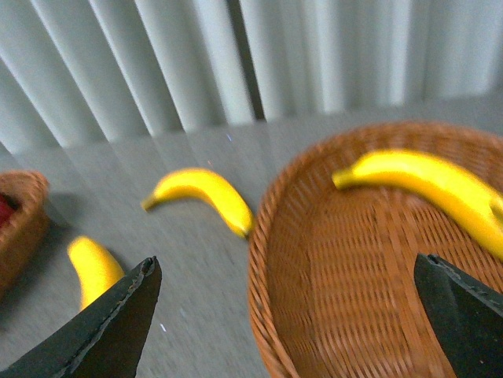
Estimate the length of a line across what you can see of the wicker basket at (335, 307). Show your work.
Real size ≈ 20.3 cm
Edges: (250, 249), (482, 249)
Size in the image = 482 - 250 = 232 px
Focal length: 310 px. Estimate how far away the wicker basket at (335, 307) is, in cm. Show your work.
Depth = focal length · real size / size in the image = 310 · 20.3 / 232 = 27.1 cm
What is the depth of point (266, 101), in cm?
59.6
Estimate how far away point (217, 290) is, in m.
0.32
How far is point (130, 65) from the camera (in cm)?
58.9
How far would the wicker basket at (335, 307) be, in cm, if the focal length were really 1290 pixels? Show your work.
Depth = focal length · real size / size in the image = 1290 · 20.3 / 232 = 112.9 cm
